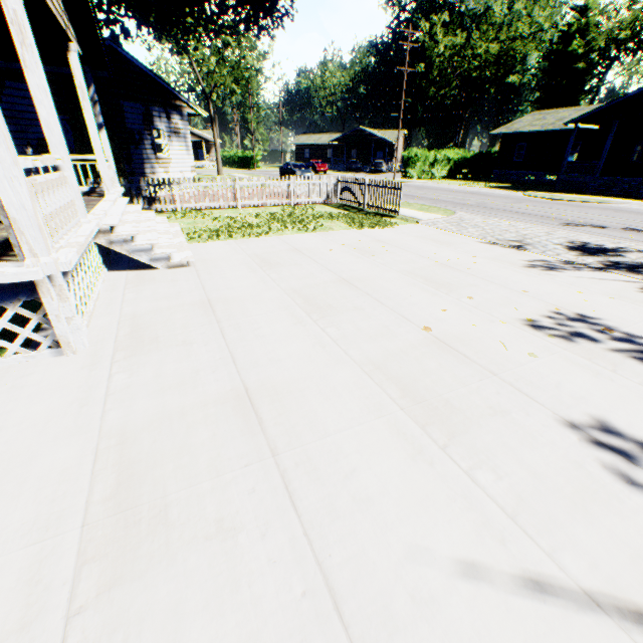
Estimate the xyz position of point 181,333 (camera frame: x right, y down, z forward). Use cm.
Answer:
(-186, 15, 426)

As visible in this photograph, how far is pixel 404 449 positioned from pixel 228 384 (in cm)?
182

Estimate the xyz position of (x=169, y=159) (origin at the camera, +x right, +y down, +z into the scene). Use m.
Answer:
(-9.06, -9.66, 19.14)

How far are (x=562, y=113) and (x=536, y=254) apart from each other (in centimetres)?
3529

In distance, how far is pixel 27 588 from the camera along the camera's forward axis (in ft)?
5.71

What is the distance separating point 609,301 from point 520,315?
6.16 feet

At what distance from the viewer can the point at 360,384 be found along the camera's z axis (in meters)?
3.33

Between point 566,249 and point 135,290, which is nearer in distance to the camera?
point 135,290

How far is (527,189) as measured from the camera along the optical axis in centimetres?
2473

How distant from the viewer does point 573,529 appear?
2041 mm

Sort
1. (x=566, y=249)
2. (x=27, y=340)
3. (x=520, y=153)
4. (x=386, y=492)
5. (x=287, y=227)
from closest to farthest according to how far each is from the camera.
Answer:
(x=386, y=492)
(x=27, y=340)
(x=566, y=249)
(x=287, y=227)
(x=520, y=153)

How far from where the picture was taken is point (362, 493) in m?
2.25

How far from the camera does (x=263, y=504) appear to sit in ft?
7.12

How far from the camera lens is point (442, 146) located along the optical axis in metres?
67.6

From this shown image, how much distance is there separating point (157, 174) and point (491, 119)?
88.9 metres

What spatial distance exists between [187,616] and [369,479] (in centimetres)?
130

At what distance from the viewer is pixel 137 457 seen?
2.50m

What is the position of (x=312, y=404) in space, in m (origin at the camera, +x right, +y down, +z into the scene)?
(-0.08, 0.79, 3.06)

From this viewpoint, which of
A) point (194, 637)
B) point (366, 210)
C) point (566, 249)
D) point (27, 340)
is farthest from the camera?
point (366, 210)

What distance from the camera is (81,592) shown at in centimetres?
173

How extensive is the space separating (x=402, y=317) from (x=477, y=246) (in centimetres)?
530

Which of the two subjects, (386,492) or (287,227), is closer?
(386,492)

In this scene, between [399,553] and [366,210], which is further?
[366,210]
